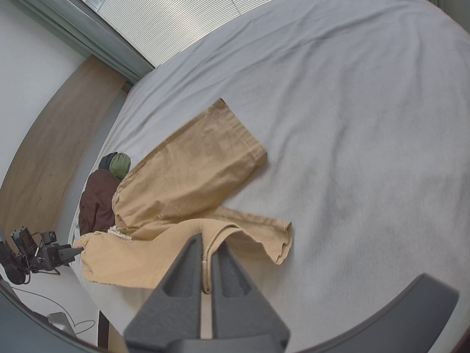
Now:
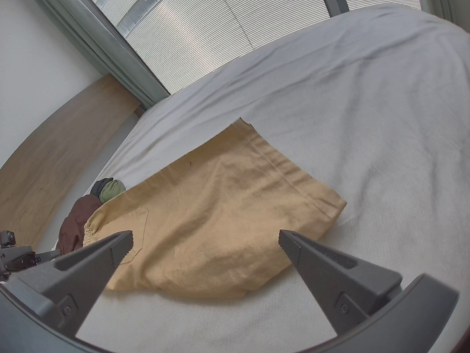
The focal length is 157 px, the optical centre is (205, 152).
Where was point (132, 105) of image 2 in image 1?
[119, 82]
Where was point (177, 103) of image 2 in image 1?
[162, 78]
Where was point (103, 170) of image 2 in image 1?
[104, 146]
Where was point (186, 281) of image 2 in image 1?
[185, 204]
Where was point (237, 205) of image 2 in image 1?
[211, 156]
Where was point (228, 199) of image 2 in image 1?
[206, 153]
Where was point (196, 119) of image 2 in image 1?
[181, 94]
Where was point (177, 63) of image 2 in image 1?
[158, 37]
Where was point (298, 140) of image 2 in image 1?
[252, 110]
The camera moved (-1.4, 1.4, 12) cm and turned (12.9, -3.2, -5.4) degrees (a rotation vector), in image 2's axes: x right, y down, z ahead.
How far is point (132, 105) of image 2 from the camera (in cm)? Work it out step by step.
In image 1: (119, 82)
Lens distortion: too large to triangulate
Depth ≈ 123.7 cm
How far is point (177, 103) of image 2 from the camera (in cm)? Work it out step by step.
In image 1: (162, 78)
Lens distortion: too large to triangulate
Depth ≈ 84.8 cm
